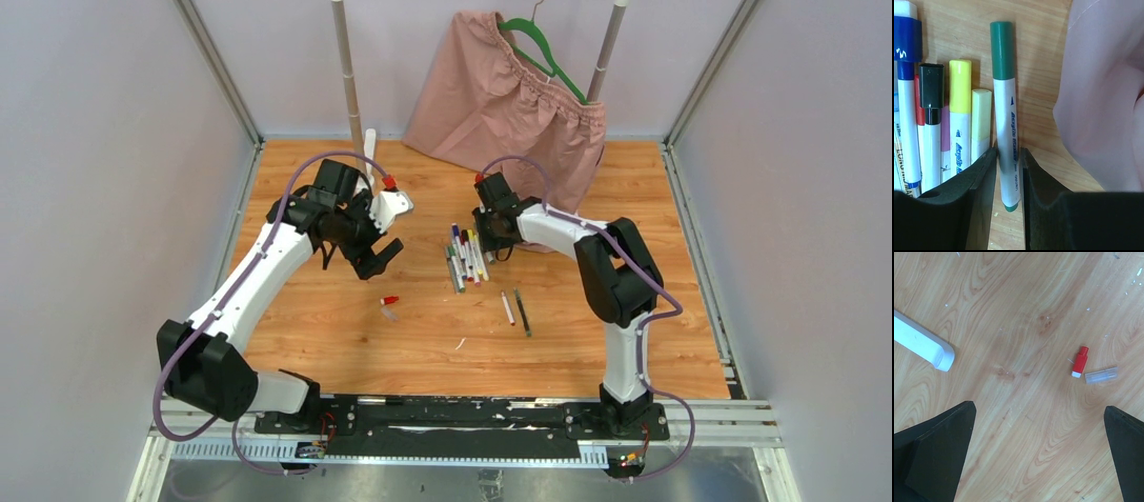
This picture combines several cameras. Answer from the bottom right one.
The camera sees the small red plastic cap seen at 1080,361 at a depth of 0.28 m.
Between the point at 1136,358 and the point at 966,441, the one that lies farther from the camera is the point at 1136,358.
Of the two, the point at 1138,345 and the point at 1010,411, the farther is the point at 1010,411.
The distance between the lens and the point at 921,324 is 0.32 m.
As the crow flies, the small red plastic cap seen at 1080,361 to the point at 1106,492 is 0.22 m.
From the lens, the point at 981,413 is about 0.34 m away.
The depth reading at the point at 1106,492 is 0.34 m.
